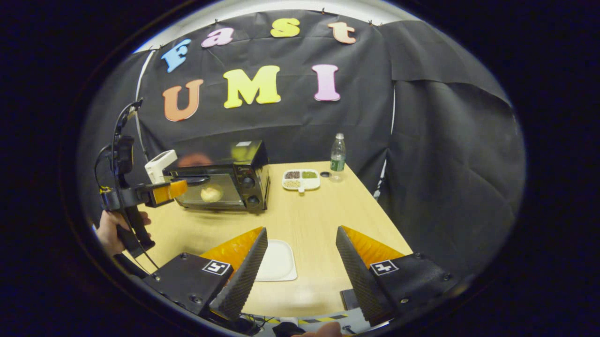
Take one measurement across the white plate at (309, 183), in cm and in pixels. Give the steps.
Real size ≈ 15.7 cm
Edge pixels: (281, 180), (319, 180)
Size in pixels = 319 - 281 = 38 px
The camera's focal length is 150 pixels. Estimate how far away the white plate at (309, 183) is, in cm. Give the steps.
Distance from the camera = focal length × real size / size in pixels = 150 × 15.7 / 38 = 62.0 cm
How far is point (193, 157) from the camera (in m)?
0.430
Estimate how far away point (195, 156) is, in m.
0.449
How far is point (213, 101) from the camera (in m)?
0.719
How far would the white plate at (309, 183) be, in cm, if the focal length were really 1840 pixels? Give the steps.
Distance from the camera = focal length × real size / size in pixels = 1840 × 15.7 / 38 = 760.2 cm
